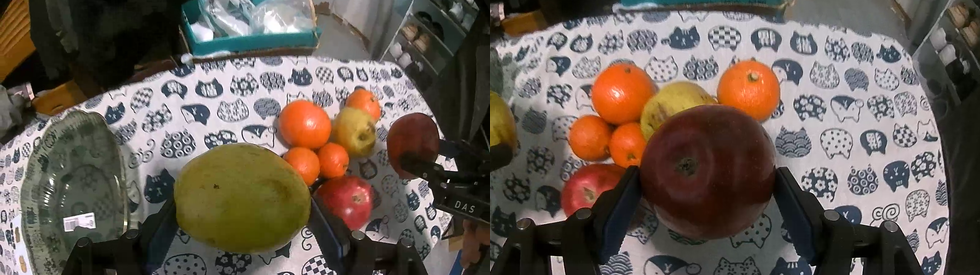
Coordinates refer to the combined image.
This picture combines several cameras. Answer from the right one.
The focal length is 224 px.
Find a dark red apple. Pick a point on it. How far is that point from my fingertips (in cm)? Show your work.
Where the fingertips would meet: pixel (709, 174), depth ≈ 12.9 cm
Dark red apple: pixel (707, 172), depth ≈ 8.6 cm
Ahead = object depth - fingertip depth = 8.6 - 12.9 = -4.3 cm
Right of the fingertips ≈ -0.1 cm
Down from the fingertips ≈ -1.3 cm
Distance = √(ahead² + right² + down²) = √((-4.3)² + (-0.1)² + (-1.3)²) = 4.5 cm
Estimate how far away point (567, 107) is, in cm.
23.3
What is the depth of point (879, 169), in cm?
18.9
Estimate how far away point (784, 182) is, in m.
0.092
